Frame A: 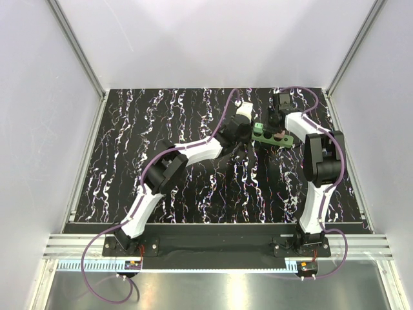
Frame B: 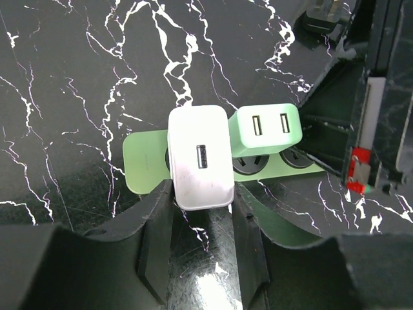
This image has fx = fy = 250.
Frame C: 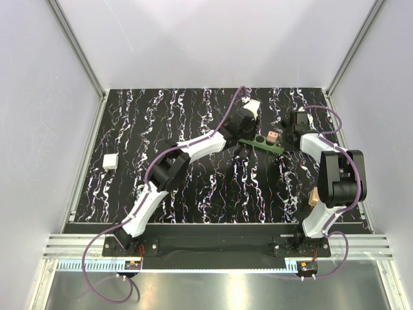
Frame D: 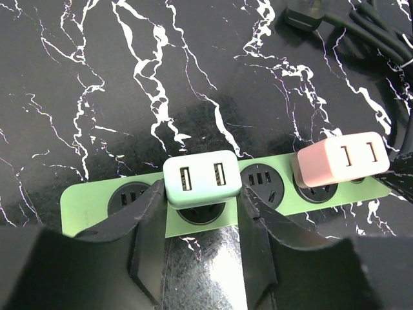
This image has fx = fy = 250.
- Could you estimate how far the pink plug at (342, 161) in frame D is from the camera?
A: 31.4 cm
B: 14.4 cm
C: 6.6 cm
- B
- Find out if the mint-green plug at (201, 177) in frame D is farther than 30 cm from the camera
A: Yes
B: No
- B
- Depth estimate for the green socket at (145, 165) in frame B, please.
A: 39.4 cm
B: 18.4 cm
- B
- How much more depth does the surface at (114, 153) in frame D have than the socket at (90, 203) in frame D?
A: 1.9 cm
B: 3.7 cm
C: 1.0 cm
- B
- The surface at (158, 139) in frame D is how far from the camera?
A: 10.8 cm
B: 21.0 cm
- B
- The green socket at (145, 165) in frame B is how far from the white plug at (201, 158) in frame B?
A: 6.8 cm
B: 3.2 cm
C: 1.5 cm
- A
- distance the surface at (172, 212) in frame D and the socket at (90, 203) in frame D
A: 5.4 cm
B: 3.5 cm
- A
